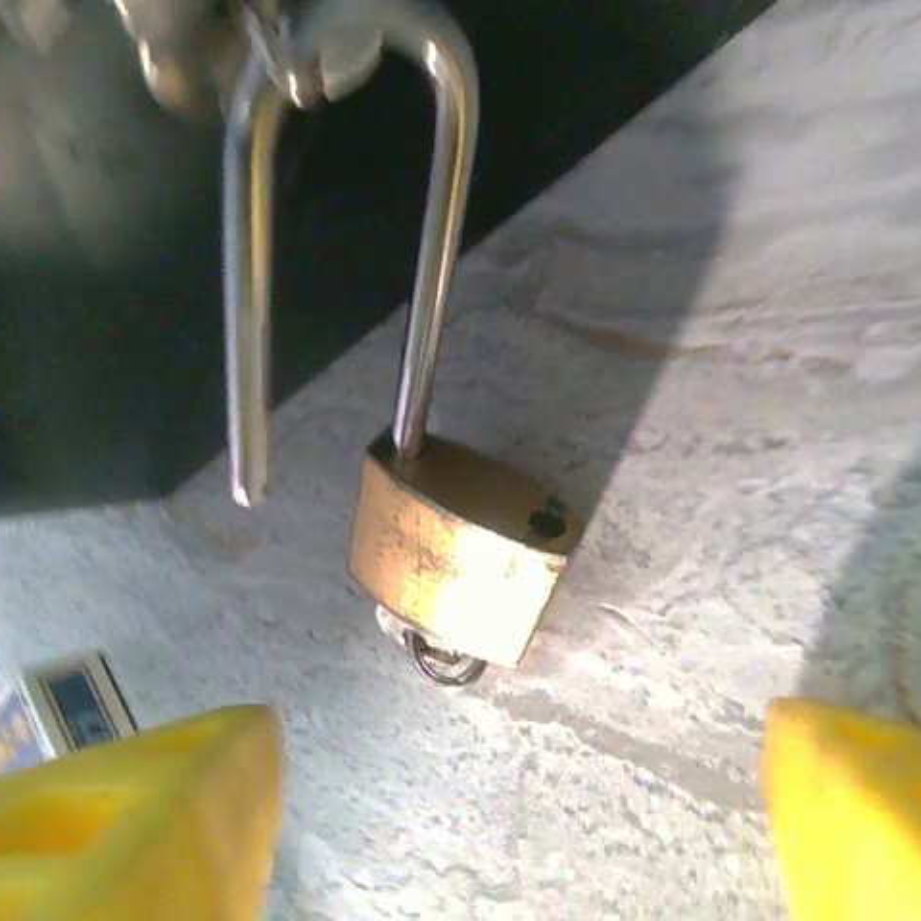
In this photo, the way the silver shackle at (315, 48) must go, left or right, to reach the padlock at (465, 545) is right.
Looking at the image, the padlock at (465, 545) is positioned relative to the silver shackle at (315, 48) in this vertical direction: down.
With the padlock at (465, 545) as reference, camera depth of the silver shackle at (315, 48): closer.
